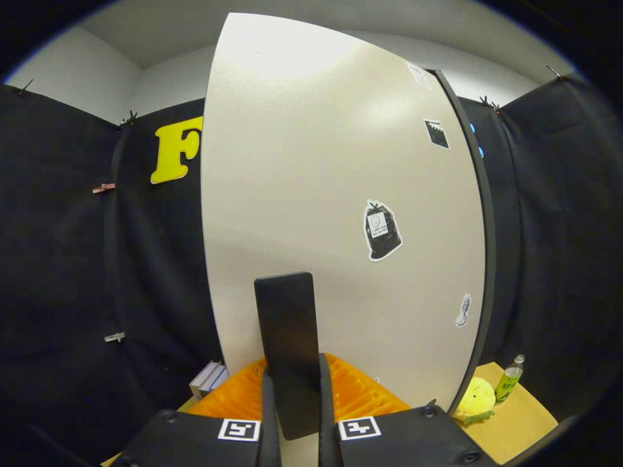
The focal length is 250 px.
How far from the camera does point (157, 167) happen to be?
837 millimetres

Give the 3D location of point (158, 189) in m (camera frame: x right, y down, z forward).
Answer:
(-0.596, -0.213, 0.826)

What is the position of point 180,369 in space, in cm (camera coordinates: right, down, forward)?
(-52.0, 61.2, 73.5)

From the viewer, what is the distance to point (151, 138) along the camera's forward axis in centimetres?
85.1

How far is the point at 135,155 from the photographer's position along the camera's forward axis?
0.84 meters

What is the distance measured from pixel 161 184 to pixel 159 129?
0.33 meters

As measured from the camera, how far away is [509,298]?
35.65 inches

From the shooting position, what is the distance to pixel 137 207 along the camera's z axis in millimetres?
807

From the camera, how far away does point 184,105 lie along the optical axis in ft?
2.89

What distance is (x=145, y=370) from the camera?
2.272 feet

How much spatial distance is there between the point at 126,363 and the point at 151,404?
0.26 metres

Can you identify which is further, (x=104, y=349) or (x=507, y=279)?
(x=507, y=279)

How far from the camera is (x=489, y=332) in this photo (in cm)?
89.1

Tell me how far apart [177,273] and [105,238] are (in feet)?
1.24

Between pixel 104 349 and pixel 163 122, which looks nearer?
pixel 104 349

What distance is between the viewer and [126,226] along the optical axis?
2.600 feet

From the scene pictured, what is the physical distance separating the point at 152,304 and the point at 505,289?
1.58m

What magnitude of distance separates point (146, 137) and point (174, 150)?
0.21 metres

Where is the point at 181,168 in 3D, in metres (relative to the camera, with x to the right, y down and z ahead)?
(-0.500, -0.301, 0.842)

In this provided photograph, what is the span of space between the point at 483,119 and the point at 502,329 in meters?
1.30
